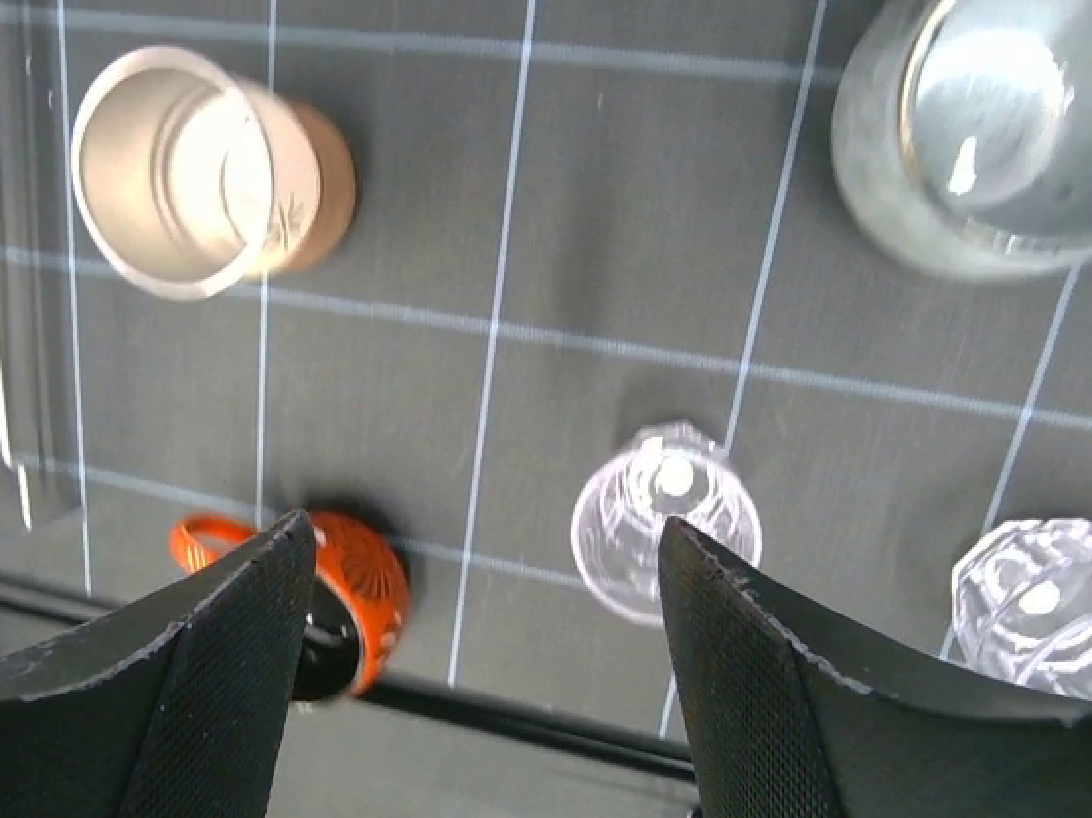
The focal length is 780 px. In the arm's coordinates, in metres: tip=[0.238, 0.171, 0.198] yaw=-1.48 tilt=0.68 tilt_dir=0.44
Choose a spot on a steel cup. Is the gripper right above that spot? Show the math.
Steel cup: at (198, 174)
Where the gripper would land: (611, 381)
Error right in the picture ≈ -0.170 m
Error up in the picture ≈ 0.083 m
Picture right, in the arm's axes = (cos(yaw), sin(yaw)) = (cos(-1.48), sin(-1.48)) = (0.091, -0.996)
Picture up, in the arm's axes = (-sin(yaw), cos(yaw)) = (0.996, 0.091)
Move = error right · picture right + error up · picture up = -0.170 · (0.091, -0.996) + 0.083 · (0.996, 0.091) = (0.067, 0.177) m
New position = tip + move = (0.238, 0.171) + (0.067, 0.177) = (0.305, 0.348) m
Length of the move = √(0.067² + 0.177²) = 0.189 m
Lined up (within 0.02 m)? 0.189 ≥ 0.02, so no
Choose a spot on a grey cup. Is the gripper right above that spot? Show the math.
Grey cup: at (990, 103)
Where the gripper would land: (611, 381)
Error right in the picture ≈ 0.126 m
Error up in the picture ≈ 0.104 m
Picture right, in the arm's axes = (cos(yaw), sin(yaw)) = (cos(-1.48), sin(-1.48)) = (0.091, -0.996)
Picture up, in the arm's axes = (-sin(yaw), cos(yaw)) = (0.996, 0.091)
Move = error right · picture right + error up · picture up = 0.126 · (0.091, -0.996) + 0.104 · (0.996, 0.091) = (0.115, -0.116) m
New position = tip + move = (0.238, 0.171) + (0.115, -0.116) = (0.353, 0.055) m
Length of the move = √(0.115² + (-0.116)²) = 0.163 m
Lined up (within 0.02 m)? 0.163 ≥ 0.02, so no
